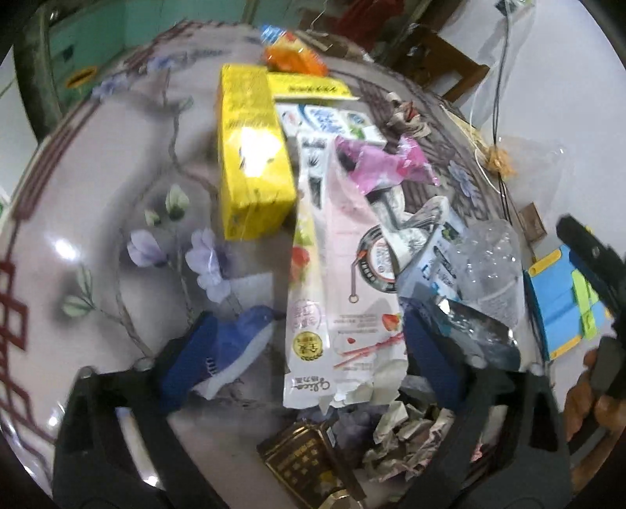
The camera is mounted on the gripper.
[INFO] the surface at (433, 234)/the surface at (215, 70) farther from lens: The surface at (215, 70).
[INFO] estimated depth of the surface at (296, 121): 18.6 cm.
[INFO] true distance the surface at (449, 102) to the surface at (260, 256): 81.2 cm.
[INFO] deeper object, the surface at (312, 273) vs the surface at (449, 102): The surface at (449, 102).
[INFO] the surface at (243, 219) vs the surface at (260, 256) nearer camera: The surface at (243, 219).
